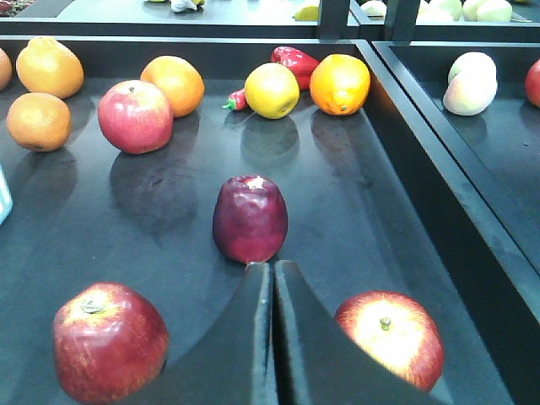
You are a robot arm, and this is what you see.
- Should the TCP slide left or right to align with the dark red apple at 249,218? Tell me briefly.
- Left, as far as I can tell.
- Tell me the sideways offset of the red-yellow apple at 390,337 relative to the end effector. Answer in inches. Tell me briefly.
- 3.2 in right.
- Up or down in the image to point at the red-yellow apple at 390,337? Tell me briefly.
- Needs to go down.
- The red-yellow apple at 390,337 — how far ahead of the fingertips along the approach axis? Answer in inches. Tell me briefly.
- 4.7 in.
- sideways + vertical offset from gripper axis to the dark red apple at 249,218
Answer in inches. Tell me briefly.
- Move 0.6 in left and 3.5 in down.
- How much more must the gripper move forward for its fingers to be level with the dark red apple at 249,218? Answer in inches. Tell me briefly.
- Still 9.5 in.
